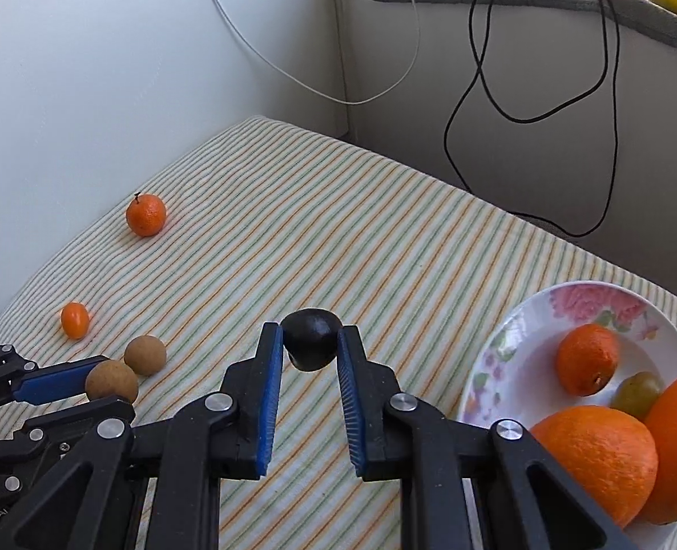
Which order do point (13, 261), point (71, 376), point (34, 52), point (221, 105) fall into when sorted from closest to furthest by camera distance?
point (71, 376) → point (34, 52) → point (13, 261) → point (221, 105)

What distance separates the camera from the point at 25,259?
24.3cm

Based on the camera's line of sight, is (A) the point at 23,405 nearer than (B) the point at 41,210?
Yes

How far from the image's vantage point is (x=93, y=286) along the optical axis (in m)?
0.24

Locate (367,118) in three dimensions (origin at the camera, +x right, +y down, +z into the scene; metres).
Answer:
(0.049, -0.244, 0.514)

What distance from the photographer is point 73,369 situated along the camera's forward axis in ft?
0.43

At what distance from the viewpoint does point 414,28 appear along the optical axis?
0.36 metres

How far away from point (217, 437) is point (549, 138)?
446 millimetres

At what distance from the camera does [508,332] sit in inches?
6.54

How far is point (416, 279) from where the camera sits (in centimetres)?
22.6

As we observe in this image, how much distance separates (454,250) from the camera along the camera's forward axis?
23.7cm

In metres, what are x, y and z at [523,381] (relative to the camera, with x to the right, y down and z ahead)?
(0.100, 0.058, 0.165)

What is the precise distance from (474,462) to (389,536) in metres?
0.11

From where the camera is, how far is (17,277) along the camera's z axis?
24.2 centimetres

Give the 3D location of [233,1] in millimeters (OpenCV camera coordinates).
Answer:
(-108, -297, 286)

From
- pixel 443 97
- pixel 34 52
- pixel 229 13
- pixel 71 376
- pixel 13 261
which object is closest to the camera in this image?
pixel 71 376

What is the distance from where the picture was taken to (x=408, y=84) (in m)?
0.42

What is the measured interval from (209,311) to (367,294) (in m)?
0.10

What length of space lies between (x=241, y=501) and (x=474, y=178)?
469 millimetres

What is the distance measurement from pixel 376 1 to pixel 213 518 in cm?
50.5

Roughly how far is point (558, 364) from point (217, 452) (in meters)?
0.17

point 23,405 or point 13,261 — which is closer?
point 23,405

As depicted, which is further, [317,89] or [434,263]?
[317,89]
